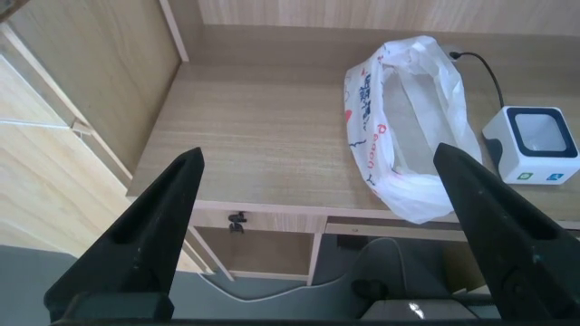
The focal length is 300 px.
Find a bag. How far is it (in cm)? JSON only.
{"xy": [405, 112], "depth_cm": 55.8}
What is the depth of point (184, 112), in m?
0.563
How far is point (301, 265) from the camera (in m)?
1.001
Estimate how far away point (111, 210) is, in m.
0.637
